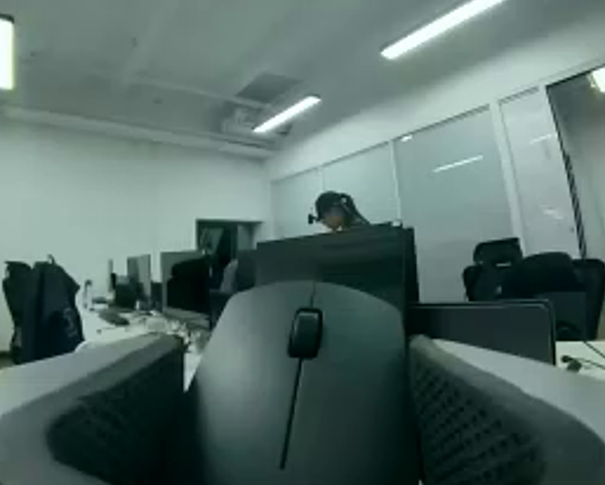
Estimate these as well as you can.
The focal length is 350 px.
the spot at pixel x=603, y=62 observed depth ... 2.6 m
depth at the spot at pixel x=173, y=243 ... 5.9 m
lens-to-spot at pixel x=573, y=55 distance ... 2.8 m
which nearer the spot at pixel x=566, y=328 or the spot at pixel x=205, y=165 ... the spot at pixel x=566, y=328
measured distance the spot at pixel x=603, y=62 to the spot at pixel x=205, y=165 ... 6.0 m
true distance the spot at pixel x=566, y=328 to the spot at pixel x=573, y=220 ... 2.0 m
